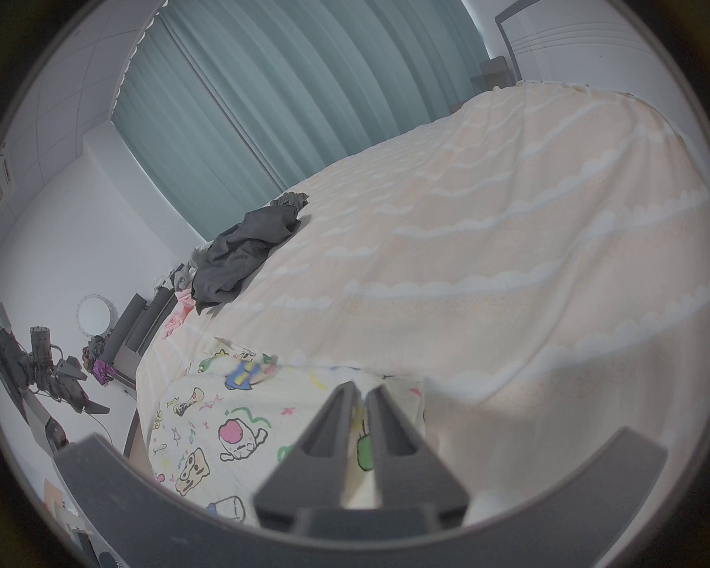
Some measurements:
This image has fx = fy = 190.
How far is it from point (223, 183) over to point (316, 327) in centimetres?
210.0 cm.
How far is it from point (464, 323) over to point (188, 215) in centimetres?
293.1 cm.
How far is it from point (308, 361) over to point (379, 206) in centimetres?
24.3 cm.
How far is point (464, 323) from where the picture was taken in centimetres?
12.2 cm.
